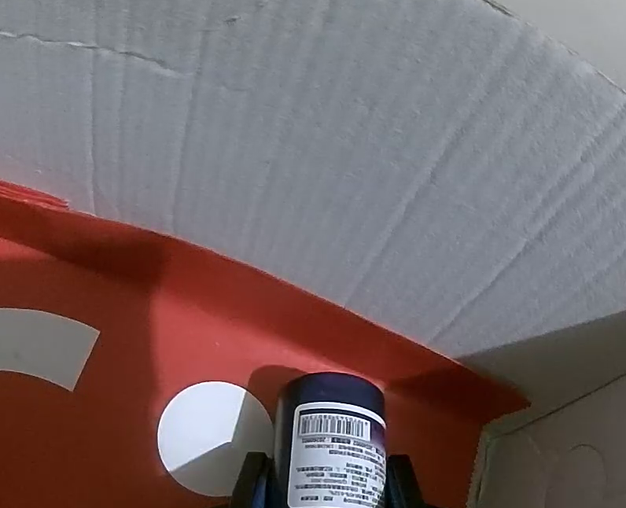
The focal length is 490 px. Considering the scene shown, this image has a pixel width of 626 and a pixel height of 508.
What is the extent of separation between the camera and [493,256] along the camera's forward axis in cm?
8.7

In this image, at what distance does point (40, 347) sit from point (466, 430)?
12.7 cm

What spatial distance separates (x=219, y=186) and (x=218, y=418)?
0.064 metres

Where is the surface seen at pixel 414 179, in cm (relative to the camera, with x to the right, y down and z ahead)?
(1.7, -1.3, 8.1)

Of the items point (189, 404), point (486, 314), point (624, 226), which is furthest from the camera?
point (189, 404)

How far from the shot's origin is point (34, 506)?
98 millimetres

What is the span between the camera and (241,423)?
124mm

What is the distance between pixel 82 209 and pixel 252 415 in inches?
2.78

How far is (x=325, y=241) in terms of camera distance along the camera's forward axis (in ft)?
0.325

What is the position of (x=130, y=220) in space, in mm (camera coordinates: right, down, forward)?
(-44, -9, 111)

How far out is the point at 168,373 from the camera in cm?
12.7

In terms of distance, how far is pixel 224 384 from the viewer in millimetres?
128

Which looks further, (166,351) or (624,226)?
(166,351)

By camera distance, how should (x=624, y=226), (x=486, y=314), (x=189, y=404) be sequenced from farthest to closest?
(x=189, y=404)
(x=486, y=314)
(x=624, y=226)

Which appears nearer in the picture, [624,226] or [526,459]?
[624,226]

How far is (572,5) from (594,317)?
105.2cm

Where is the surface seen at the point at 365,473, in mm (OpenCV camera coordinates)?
(11, 46, 95)

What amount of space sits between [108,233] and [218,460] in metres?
0.066

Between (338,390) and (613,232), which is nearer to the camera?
(613,232)

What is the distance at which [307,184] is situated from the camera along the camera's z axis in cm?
8.9

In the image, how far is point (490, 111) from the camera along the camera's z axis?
6.7 cm

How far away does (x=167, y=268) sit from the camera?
12.1 cm

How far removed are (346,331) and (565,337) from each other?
0.172 feet
